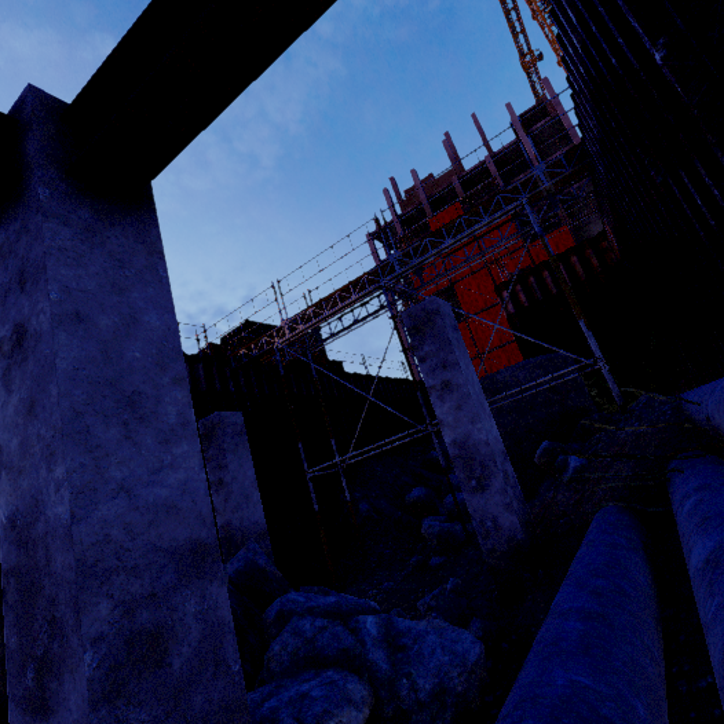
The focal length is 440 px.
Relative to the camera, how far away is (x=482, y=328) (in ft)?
139

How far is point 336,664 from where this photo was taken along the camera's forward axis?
380 centimetres

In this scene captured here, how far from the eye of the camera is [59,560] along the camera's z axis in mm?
1756

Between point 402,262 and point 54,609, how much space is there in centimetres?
1118

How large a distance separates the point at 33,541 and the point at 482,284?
4371 centimetres

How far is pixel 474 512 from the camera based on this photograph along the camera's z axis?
19.3ft

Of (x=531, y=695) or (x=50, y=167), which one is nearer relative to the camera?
(x=531, y=695)

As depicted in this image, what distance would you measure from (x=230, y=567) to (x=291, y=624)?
6.77 ft

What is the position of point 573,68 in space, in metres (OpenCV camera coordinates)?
(3.21, -4.44, 6.38)

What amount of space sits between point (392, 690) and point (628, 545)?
7.65ft

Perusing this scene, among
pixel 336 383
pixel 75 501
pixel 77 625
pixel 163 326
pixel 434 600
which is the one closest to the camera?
pixel 77 625

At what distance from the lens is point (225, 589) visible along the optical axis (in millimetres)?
2100

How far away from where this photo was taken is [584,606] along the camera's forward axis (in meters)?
2.55

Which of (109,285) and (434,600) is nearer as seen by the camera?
(109,285)

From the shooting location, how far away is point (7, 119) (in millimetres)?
2358

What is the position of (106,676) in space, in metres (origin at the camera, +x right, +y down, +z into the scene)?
(-0.89, 1.11, 1.63)

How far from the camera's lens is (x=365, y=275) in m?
12.0

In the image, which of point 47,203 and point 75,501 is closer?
point 75,501

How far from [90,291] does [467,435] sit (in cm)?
492

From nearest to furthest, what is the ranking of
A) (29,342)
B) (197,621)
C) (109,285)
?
(197,621), (29,342), (109,285)

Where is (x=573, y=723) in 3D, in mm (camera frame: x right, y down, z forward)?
(798, 1354, 1615)

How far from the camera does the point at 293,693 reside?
3354 millimetres

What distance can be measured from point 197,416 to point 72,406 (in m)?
11.8
